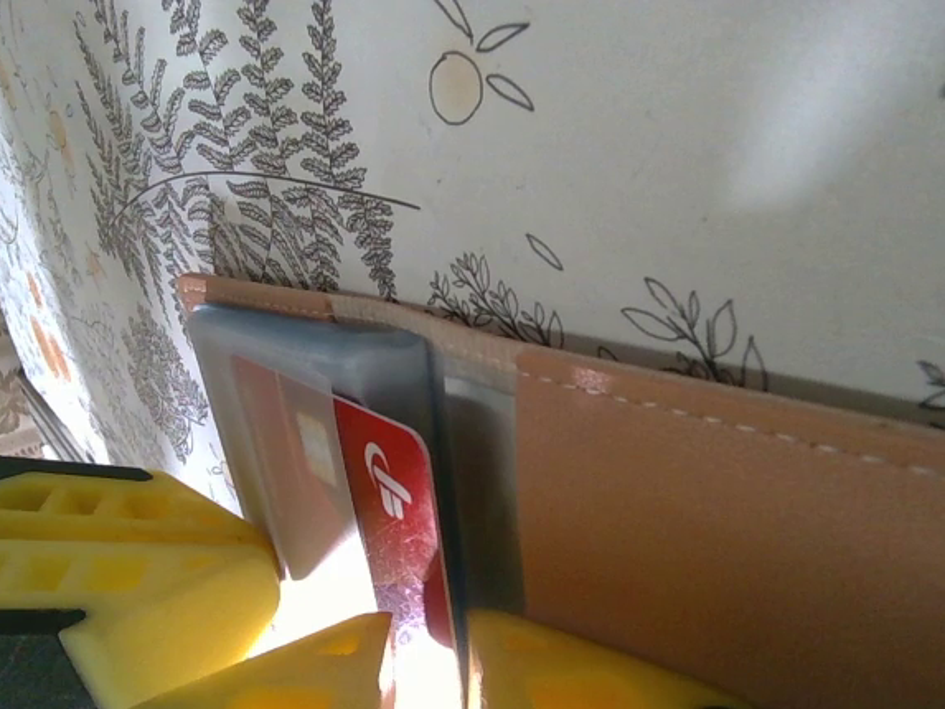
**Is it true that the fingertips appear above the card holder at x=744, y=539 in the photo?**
No.

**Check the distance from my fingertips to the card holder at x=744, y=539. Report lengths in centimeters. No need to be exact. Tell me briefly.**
5 cm.

